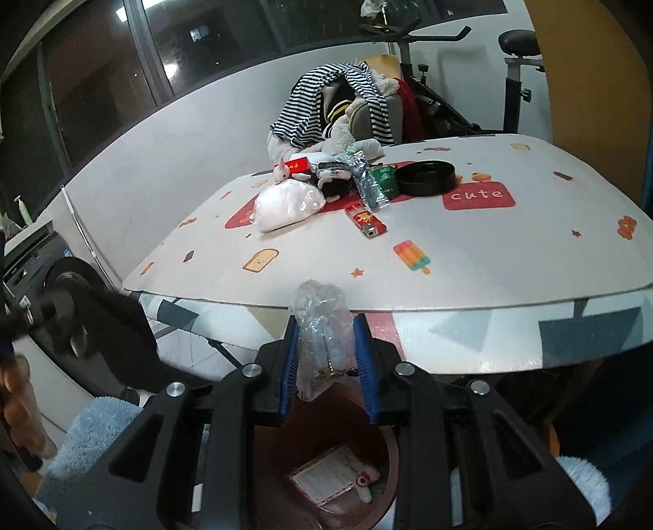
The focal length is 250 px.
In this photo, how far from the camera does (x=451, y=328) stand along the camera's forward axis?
155 millimetres

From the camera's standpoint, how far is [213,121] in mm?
1007

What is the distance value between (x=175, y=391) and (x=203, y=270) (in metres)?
0.323

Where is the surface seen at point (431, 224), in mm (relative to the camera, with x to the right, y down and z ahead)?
(112, -40, 252)

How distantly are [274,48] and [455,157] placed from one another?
1.380 m

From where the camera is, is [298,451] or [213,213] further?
[213,213]

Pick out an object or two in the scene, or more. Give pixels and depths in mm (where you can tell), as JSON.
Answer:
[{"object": "black dish", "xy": [425, 177], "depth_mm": 318}, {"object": "crumpled clear plastic wrapper", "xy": [323, 318]}, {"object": "brown trash bin", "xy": [390, 444], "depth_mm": 222}, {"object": "patterned table", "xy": [490, 261], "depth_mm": 183}, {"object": "green packet", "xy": [386, 182], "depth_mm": 321}, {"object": "white bag", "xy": [286, 206], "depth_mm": 340}]

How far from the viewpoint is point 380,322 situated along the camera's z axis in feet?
0.602

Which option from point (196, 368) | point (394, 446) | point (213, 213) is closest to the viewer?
point (394, 446)

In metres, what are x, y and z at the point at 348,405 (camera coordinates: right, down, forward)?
(0.032, 0.219, 0.338)

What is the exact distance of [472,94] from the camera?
3.018 feet

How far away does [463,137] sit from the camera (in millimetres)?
481

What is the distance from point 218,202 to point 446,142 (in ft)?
1.979

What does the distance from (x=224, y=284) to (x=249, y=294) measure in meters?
0.058

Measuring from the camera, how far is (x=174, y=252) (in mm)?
466

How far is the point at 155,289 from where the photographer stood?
1.205 ft

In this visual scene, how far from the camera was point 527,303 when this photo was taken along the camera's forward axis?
139 millimetres

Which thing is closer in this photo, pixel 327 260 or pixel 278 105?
pixel 327 260
